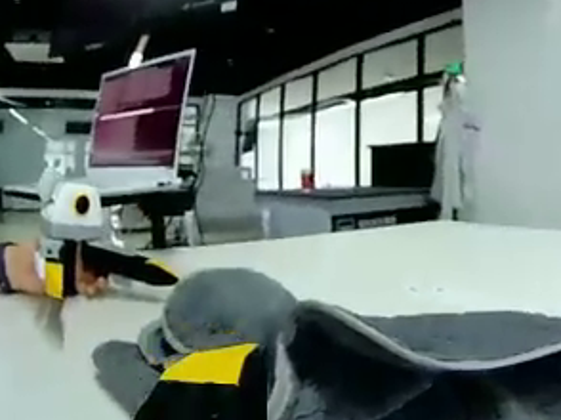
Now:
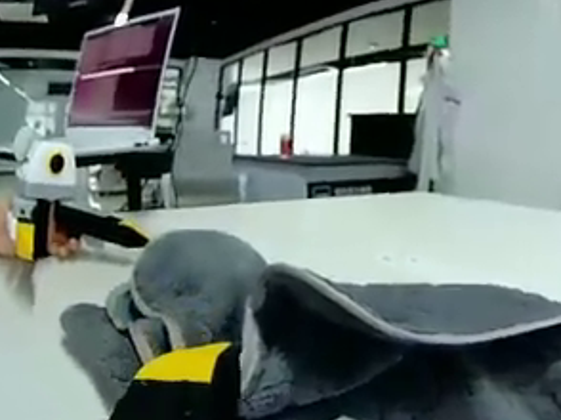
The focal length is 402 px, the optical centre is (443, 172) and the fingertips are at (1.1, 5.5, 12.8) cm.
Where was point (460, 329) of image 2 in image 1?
[486, 355]
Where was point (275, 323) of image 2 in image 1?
[307, 358]
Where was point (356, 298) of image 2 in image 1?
[384, 330]
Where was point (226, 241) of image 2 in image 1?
[255, 279]
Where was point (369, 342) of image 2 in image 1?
[398, 372]
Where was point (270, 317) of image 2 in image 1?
[301, 352]
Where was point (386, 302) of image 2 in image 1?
[413, 333]
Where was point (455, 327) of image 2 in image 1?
[480, 353]
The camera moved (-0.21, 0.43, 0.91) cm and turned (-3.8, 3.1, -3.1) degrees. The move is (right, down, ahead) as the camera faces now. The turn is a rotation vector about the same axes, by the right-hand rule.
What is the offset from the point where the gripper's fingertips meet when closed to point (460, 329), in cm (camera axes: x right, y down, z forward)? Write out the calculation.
Same point in image 1: (486, 355)
Lens distortion: too large to triangulate
Depth by eye: about 17.9 cm
Right of the camera: about 0.8 cm
Down from the camera: about 7.4 cm
Offset = (right, down, depth) - fingertips = (0.8, 7.4, 17.9) - (1.1, 5.5, 12.8) = (-0.3, 1.9, 5.1) cm
Between the fingers? no
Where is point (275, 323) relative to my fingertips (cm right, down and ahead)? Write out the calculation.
Same point in image 1: (307, 358)
Lens distortion: too large to triangulate
Depth by eye: about 18.2 cm
Right of the camera: about -8.6 cm
Down from the camera: about 7.7 cm
Offset = (right, down, depth) - fingertips = (-8.6, 7.7, 18.2) - (1.1, 5.5, 12.8) = (-9.7, 2.2, 5.4) cm
Between the fingers? no
